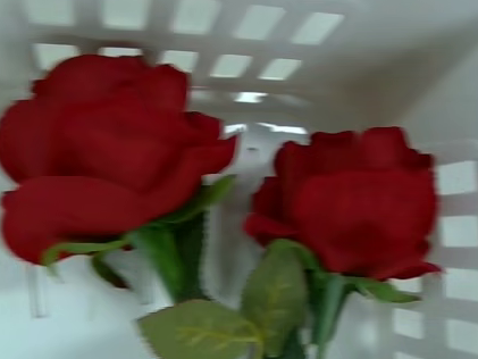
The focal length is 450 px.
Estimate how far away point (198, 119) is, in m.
0.167
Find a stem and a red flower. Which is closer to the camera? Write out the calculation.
Stem: at (335, 287), depth ≈ 19.5 cm
Red flower: at (93, 145), depth ≈ 13.8 cm
Depths: 13.8 < 19.5
Closer: red flower
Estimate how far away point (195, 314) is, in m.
0.168
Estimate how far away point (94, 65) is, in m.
0.145
